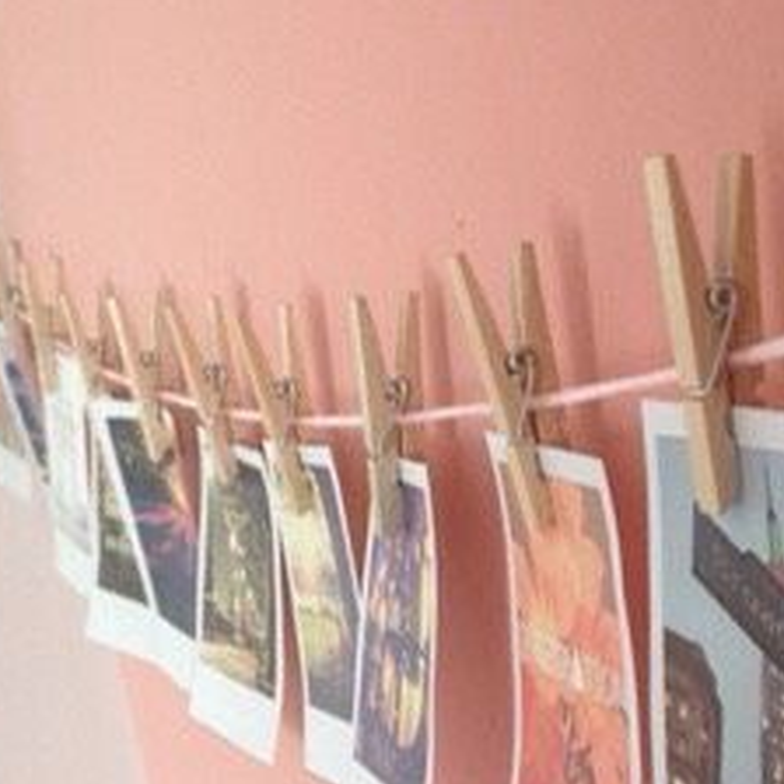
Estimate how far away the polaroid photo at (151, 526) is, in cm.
115.9
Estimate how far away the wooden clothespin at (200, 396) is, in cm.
99.7
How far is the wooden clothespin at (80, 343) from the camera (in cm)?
125.9
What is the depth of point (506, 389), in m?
0.661
